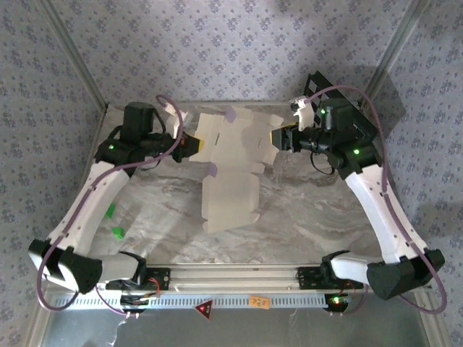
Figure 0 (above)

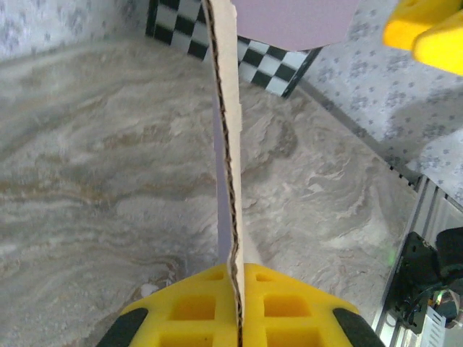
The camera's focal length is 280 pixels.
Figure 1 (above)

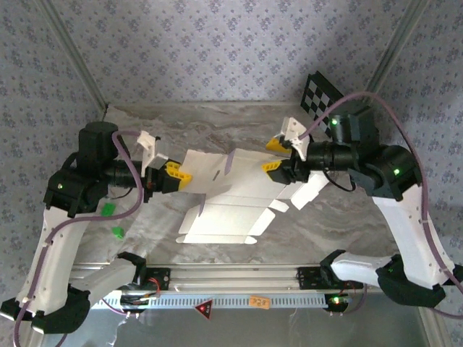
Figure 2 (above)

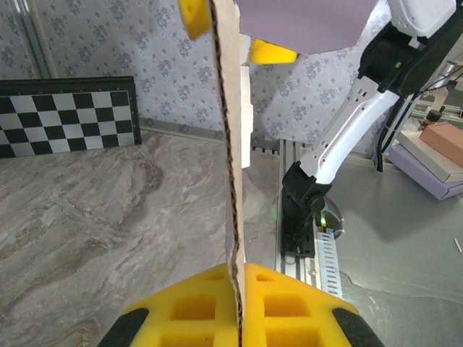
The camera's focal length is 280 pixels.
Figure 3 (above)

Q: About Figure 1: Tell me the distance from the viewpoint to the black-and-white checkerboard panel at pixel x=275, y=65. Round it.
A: approx. 63 cm
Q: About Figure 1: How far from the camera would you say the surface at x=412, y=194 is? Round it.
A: approx. 67 cm
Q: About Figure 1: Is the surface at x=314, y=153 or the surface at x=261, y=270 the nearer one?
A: the surface at x=261, y=270
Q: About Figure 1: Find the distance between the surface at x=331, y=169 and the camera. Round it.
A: approx. 62 cm
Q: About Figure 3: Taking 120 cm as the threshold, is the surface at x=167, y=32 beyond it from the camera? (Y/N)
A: N
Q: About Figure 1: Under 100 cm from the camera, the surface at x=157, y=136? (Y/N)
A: Y
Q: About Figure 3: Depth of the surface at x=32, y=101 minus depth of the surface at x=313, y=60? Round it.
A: approx. -11 cm
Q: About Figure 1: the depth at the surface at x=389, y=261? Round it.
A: approx. 54 cm
